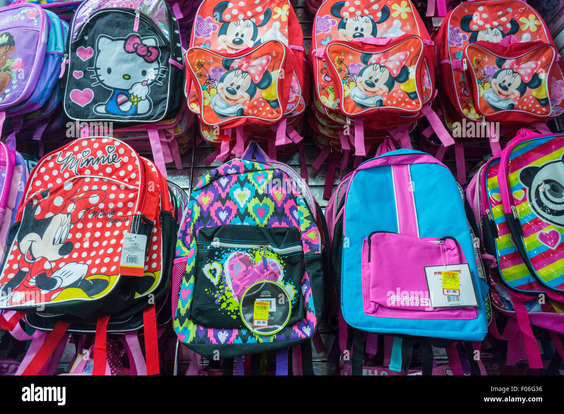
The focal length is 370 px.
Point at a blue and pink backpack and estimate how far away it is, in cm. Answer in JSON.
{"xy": [418, 243], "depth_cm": 80.9}
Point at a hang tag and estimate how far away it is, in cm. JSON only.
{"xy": [450, 286], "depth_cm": 76.4}
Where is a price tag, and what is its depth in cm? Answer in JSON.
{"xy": [133, 254], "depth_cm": 76.3}
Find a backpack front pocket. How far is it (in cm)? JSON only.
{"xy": [245, 270], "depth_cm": 80.1}
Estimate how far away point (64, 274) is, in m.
0.764
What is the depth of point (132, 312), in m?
0.801
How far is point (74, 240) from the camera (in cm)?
79.8
